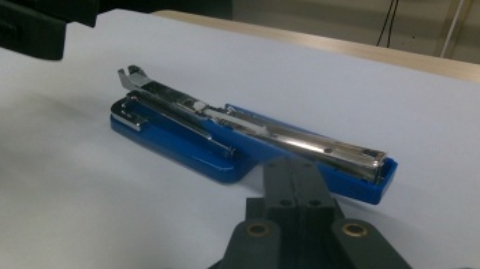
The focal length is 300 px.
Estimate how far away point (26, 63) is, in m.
0.36
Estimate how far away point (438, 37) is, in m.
1.19
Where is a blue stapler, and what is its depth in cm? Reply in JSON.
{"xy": [219, 139], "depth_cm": 18.7}
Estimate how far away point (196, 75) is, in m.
0.31
